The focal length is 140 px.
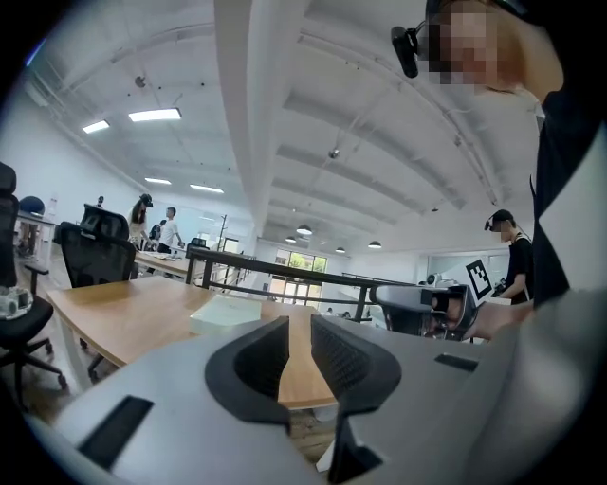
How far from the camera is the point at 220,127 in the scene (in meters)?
2.552

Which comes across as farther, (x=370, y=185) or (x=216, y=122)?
(x=370, y=185)

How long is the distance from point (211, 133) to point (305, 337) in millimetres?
4539

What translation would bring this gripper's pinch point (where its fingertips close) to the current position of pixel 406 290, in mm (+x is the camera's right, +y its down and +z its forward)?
(132, 9, 57)

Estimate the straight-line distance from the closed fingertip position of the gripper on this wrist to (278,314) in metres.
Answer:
0.762

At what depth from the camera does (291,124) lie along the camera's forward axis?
2.513m

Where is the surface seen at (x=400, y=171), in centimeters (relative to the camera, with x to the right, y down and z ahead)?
(260.3, -197.4, 318.4)

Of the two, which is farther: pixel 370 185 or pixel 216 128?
pixel 370 185

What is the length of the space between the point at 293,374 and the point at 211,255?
3.290 ft

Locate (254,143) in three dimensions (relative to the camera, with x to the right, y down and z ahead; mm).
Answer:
(-607, -1259, 1503)

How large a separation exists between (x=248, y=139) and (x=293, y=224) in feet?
17.845

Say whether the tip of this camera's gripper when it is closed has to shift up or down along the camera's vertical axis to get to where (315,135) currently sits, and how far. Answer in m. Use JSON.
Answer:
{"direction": "up", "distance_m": 2.510}

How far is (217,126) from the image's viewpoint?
2.515m

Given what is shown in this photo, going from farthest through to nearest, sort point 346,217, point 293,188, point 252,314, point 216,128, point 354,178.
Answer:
point 346,217, point 293,188, point 354,178, point 216,128, point 252,314

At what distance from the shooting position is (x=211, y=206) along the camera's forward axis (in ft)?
16.926

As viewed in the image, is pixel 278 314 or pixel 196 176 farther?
pixel 196 176

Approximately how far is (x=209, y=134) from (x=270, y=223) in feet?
14.100

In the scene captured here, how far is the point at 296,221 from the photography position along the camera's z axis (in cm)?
665.5

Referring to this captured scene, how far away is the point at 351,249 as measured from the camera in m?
7.108

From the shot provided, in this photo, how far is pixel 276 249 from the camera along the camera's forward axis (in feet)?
21.391

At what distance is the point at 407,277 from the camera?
5.214 m

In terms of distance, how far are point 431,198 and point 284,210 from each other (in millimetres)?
5805

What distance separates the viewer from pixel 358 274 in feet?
20.532

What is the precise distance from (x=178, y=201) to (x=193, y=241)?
3883 millimetres

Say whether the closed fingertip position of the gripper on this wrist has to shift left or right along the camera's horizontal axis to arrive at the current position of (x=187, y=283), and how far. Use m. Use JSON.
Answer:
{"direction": "left", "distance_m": 0.926}

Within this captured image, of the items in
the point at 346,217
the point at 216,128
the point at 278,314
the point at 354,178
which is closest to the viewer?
the point at 278,314

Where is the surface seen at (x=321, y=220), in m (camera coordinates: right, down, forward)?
(0.855, -1.175, 6.675)
